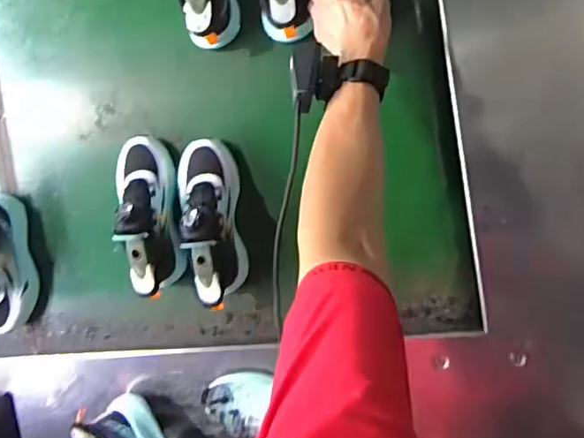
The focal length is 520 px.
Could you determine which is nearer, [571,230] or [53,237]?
[571,230]

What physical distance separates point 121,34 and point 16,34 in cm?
17.1

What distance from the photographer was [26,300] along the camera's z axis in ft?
2.537

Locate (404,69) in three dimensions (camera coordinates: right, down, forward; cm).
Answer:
(14.3, -19.8, 69.8)

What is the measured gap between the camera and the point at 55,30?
746 millimetres

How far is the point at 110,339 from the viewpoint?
0.789 meters

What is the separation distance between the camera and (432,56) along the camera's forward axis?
0.697 m

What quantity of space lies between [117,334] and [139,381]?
77mm

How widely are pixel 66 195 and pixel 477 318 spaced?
603 mm

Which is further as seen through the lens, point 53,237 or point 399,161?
point 53,237

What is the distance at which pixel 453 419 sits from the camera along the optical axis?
69.1 centimetres

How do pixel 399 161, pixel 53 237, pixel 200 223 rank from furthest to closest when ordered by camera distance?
1. pixel 53 237
2. pixel 399 161
3. pixel 200 223

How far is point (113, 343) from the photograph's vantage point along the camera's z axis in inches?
31.07

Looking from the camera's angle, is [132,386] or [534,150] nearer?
[534,150]

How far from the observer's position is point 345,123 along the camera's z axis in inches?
18.42

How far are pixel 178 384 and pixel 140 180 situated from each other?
1.003 feet

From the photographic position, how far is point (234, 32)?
2.270 ft

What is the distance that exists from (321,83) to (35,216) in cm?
52.5

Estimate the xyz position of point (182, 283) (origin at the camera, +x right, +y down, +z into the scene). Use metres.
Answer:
(-0.165, 0.094, 0.764)

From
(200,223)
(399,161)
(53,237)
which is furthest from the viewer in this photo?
(53,237)

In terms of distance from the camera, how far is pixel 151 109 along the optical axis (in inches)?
29.57

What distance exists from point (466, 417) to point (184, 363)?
14.92 inches

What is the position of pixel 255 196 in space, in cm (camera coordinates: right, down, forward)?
(-5.4, -3.3, 73.1)
